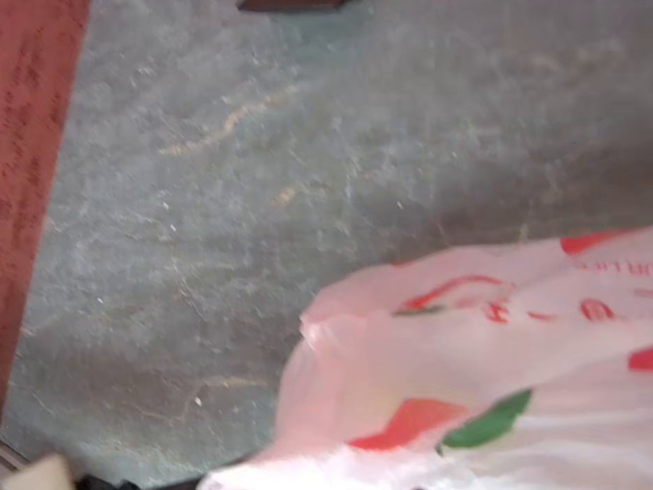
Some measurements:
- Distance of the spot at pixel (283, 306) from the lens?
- 444 mm.
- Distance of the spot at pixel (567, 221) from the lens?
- 379 mm.
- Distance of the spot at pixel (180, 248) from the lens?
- 502 mm.
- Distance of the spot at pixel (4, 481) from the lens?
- 125 mm.
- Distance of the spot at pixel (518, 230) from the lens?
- 388 mm.
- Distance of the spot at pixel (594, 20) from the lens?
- 397 mm.
